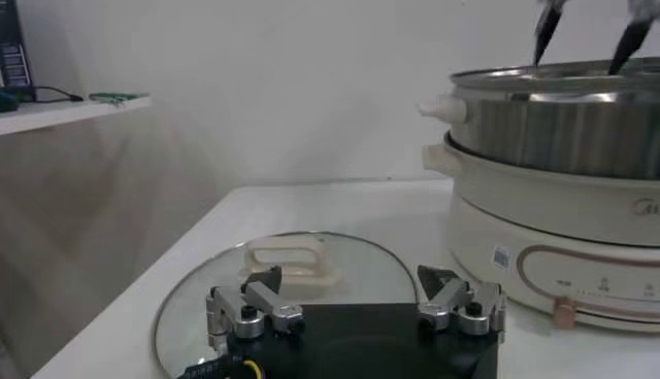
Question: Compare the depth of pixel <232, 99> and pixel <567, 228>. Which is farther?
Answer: Pixel <232, 99>

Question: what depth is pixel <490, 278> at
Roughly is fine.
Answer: Roughly 35cm

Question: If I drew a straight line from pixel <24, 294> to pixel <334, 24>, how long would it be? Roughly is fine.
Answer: Roughly 112cm

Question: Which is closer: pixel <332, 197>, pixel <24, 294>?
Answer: Pixel <332, 197>

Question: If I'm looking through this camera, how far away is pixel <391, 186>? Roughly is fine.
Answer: Roughly 69cm

